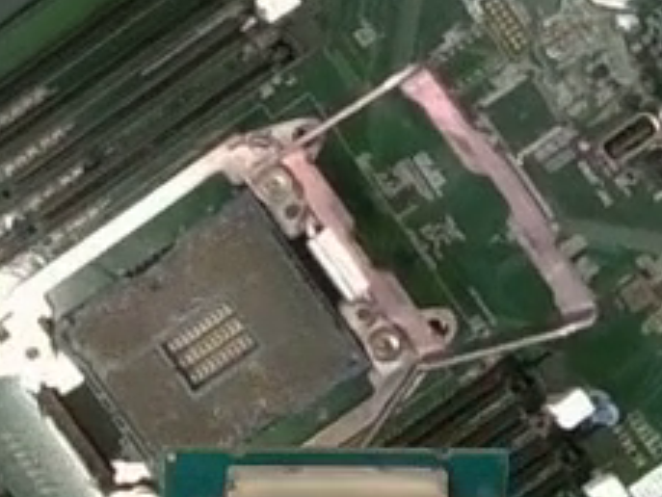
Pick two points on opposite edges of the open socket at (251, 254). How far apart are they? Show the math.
True size ≈ 6.6 cm
Edges: (211, 152), (311, 404)
Size in pixels = √((311 - 211)² + (404 - 152)²) = 271 px
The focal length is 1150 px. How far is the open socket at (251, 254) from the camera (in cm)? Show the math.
Distance from the camera = focal length × true size / size in pixels = 1150 × 6.6 / 271 = 28.0 cm
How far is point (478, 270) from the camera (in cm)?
28.0
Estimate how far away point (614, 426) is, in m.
0.279
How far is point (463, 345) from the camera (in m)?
0.281
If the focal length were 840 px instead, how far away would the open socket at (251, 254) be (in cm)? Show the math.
Distance from the camera = focal length × true size / size in pixels = 840 × 6.6 / 271 = 20.5 cm
